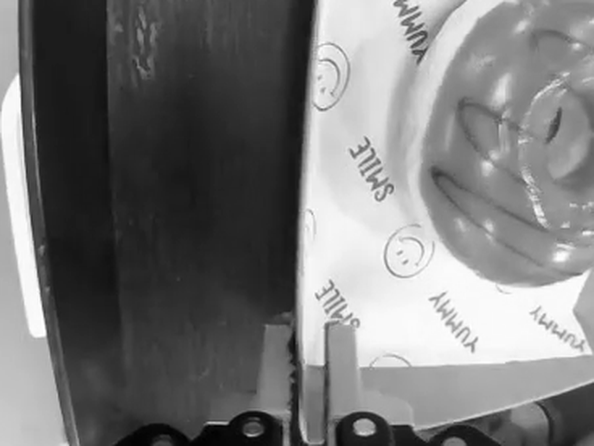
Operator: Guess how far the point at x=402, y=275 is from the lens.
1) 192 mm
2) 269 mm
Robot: 1
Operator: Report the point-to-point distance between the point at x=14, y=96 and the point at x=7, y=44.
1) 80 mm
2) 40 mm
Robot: 2
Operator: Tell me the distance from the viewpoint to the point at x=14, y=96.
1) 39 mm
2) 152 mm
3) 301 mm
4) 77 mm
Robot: 3
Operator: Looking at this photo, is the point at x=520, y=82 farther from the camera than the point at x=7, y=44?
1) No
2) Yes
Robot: 1
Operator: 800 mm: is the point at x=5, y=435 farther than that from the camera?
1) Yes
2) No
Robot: 2
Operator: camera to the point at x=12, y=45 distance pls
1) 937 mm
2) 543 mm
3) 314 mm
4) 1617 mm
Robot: 3
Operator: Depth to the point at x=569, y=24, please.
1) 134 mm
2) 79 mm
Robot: 1
